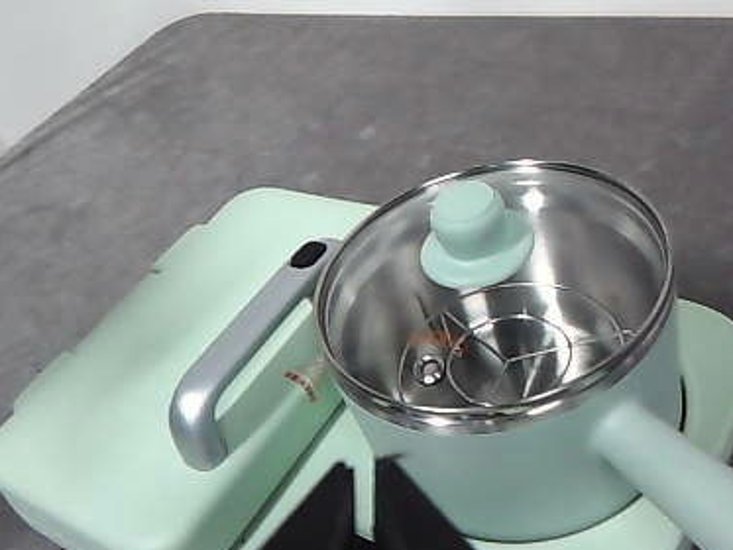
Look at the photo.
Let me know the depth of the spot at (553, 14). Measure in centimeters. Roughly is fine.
83
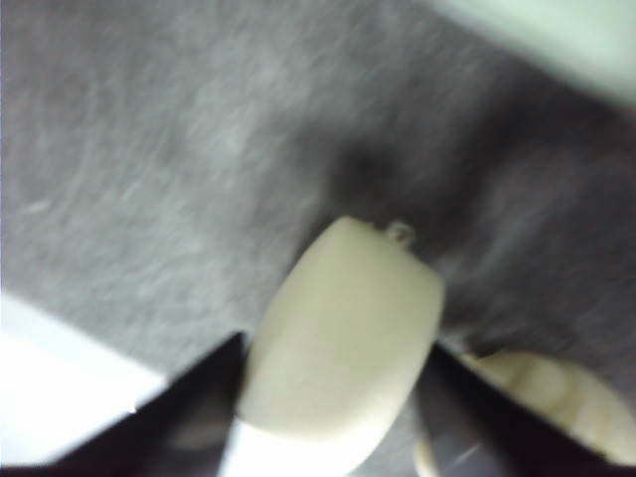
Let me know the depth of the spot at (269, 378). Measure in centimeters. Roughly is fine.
10
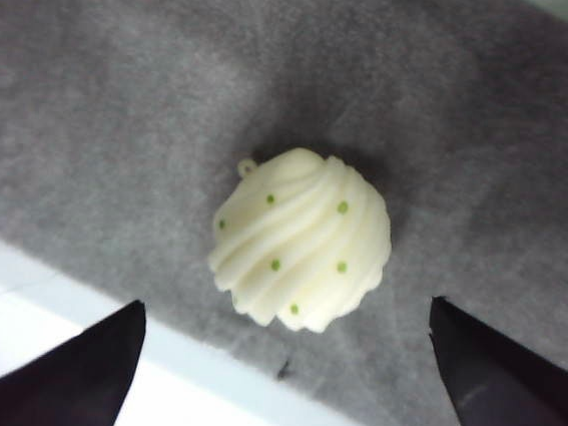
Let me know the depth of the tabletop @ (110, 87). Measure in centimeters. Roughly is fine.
15
